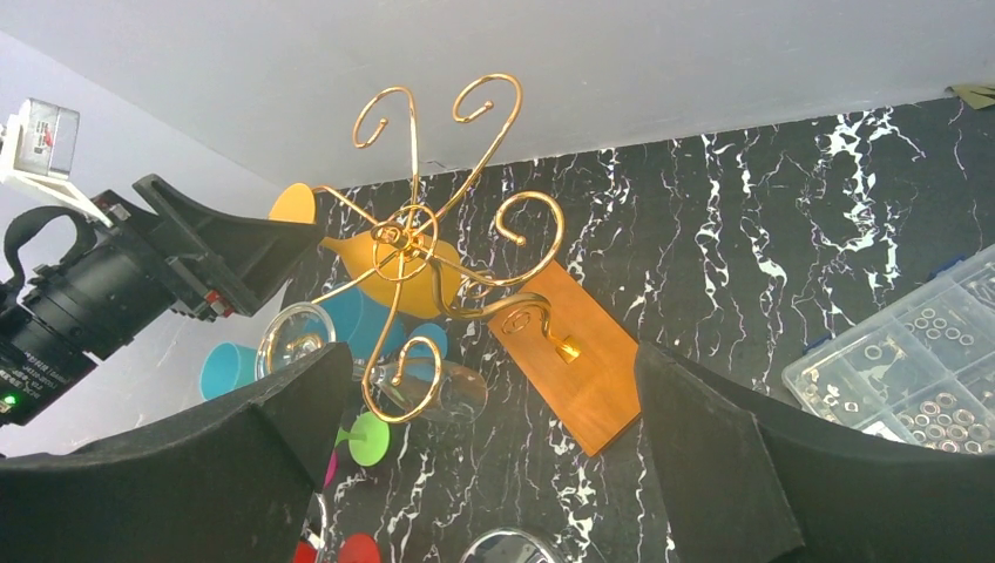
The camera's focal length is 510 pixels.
Tell me whether the wood block is left or right of the end effector.

Going by the photo, right.

Determine the axial distance between the fingertips and the wood block. Answer in centimetres.

That'd be 19.3 centimetres.

